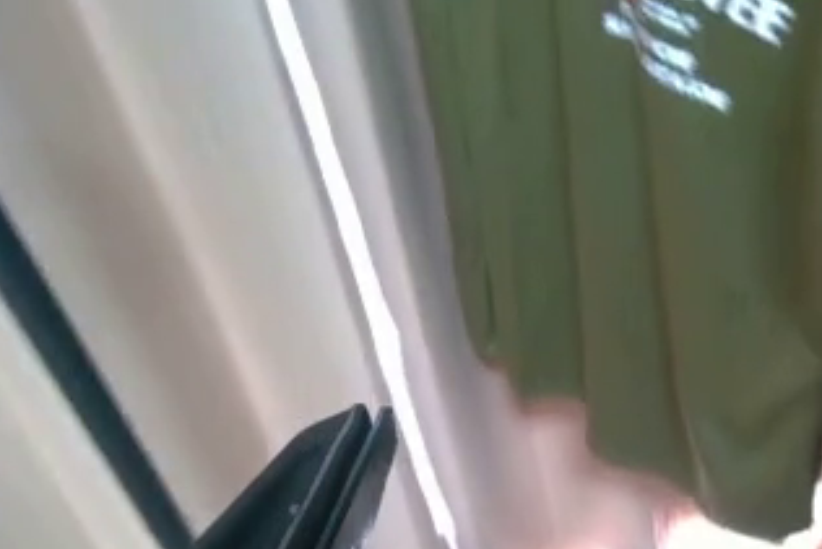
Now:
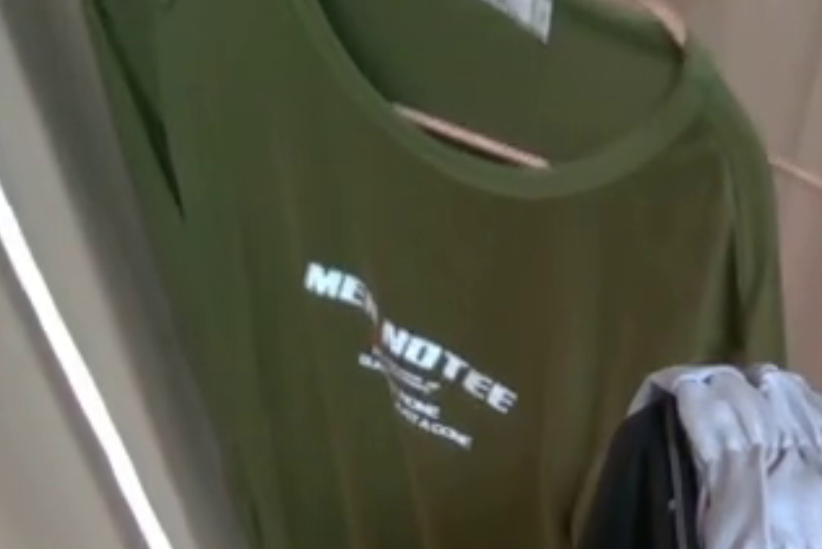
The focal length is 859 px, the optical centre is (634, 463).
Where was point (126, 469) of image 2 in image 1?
[350, 230]
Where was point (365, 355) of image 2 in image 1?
[611, 15]
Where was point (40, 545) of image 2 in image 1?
[268, 330]
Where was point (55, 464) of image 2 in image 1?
[284, 225]
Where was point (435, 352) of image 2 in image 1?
out of view
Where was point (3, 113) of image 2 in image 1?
out of view
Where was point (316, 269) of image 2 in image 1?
out of view
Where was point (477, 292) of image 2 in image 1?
out of view
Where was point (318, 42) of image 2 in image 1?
out of view
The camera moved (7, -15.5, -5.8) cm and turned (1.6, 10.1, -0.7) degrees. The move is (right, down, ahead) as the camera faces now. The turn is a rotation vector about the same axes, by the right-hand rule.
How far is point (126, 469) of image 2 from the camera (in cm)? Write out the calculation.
In image 1: (350, 230)
Lens distortion: small
With the camera's turn undone = (350, 230) rotated by (-1.6, -10.1, 0.7) degrees = (176, 234)
Disparity in y = 234 - 469 = -235 px
Pixels from centre = 234 - 463 = -229 px
Depth = (focal length * move down - pixels from centre * move ahead) / disparity = (859 * (-15.5) - (-229) * (-5.8)) / (-235) = (-13314.5 - 1328.2) / (-235) = -14642.7 / (-235) = 62.3 cm
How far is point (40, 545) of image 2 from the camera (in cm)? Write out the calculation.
In image 1: (268, 330)
Lens distortion: small
With the camera's turn undone = (268, 330) rotated by (-1.6, -10.1, 0.7) degrees = (76, 337)
Disparity in y = 337 - 545 = -208 px
Pixels from centre = 337 - 463 = -126 px
Depth = (focal length * move down - pixels from centre * move ahead) / disparity = (859 * (-15.5) - (-126) * (-5.8)) / (-208) = (-13314.5 - 730.8) / (-208) = -14045.3 / (-208) = 67.5 cm
